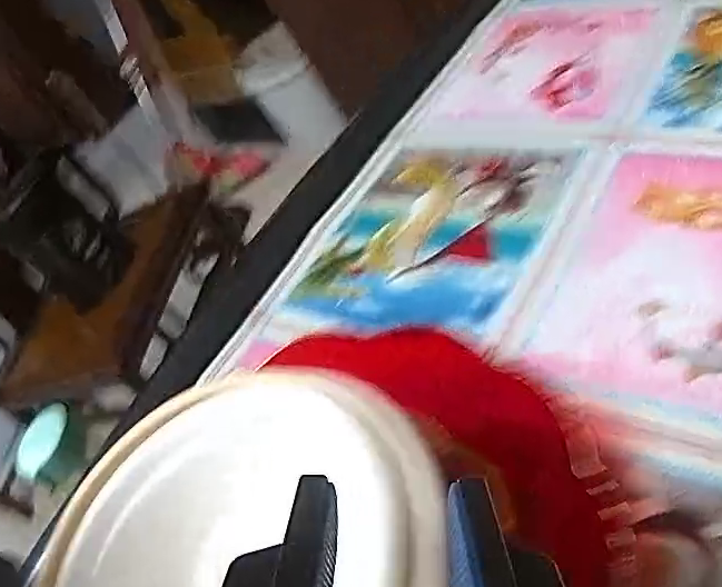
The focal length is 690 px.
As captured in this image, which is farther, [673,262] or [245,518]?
[673,262]

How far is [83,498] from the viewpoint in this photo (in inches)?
8.72

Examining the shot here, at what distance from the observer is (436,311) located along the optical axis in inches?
11.81

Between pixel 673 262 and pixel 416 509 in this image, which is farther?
pixel 673 262

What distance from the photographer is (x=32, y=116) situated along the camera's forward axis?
11.464ft

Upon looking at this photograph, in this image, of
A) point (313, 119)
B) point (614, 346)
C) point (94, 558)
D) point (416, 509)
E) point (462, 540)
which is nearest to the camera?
point (462, 540)

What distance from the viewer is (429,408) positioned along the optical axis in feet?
0.678

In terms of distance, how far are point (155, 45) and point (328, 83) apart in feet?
2.363

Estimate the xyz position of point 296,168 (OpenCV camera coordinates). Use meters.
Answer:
(-0.194, -0.376, 2.036)

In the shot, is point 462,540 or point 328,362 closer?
point 462,540

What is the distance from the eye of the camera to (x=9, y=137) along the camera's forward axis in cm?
364.1

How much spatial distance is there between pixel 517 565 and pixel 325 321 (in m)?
0.245

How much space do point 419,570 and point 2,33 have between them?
383.7 cm

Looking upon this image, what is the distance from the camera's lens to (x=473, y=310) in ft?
0.950

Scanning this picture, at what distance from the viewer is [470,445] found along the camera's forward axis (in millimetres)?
190

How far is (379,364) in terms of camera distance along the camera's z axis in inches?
9.04

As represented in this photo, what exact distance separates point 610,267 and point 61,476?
0.448m

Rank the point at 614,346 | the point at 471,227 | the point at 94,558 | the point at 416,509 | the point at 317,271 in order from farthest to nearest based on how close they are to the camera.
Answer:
the point at 317,271 > the point at 471,227 > the point at 614,346 > the point at 94,558 > the point at 416,509

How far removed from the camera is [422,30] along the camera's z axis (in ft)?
4.933

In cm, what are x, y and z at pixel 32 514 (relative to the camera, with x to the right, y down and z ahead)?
(-87.0, 56.7, 159.2)

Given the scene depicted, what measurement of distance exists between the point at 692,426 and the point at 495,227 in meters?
0.143

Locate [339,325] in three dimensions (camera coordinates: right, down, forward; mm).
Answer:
(-10, 15, 326)

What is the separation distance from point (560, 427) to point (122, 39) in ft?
7.059
